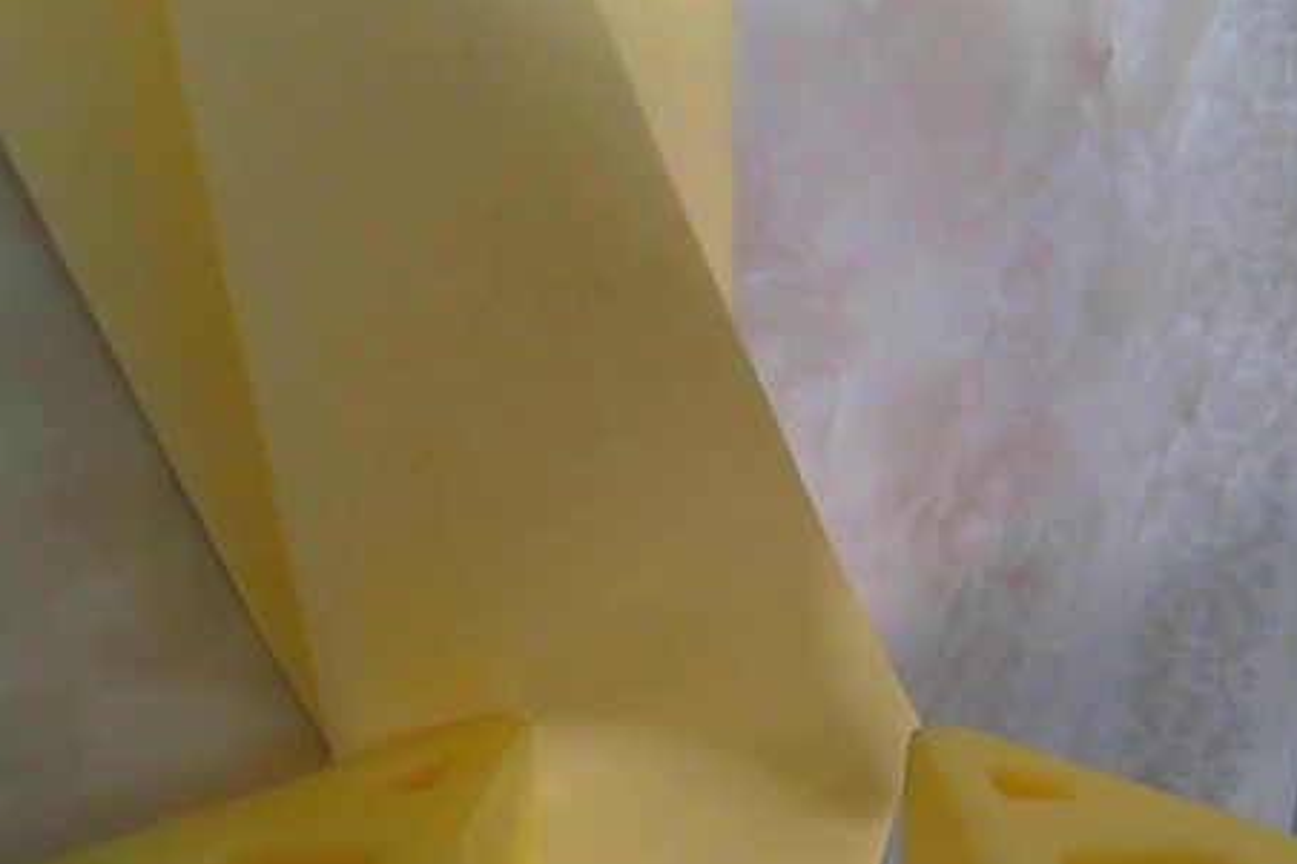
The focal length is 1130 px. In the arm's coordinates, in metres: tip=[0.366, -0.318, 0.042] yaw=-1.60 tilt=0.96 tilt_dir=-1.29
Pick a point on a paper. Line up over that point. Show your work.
Paper: pixel (506, 432)
Where the gripper would land: (571, 718)
Gap right in the image ≈ -0.004 m
Gap up in the image ≈ 0.027 m
Image right, in the arm's axes = (cos(yaw), sin(yaw)) = (cos(-1.60), sin(-1.60)) = (-0.029, -1.000)
Image up, in the arm's axes = (-sin(yaw), cos(yaw)) = (1.000, -0.029)
Move = gap right · image right + gap up · image up = -0.004 · (-0.029, -1.000) + 0.027 · (1.000, -0.029) = (0.027, 0.003) m
Goal = tip + move = (0.366, -0.318) + (0.027, 0.003) = (0.393, -0.315) m
Distance to move = √(0.027² + 0.003²) = 0.027 m
Already lined up (within 0.02 m)? 0.027 ≥ 0.02, so no
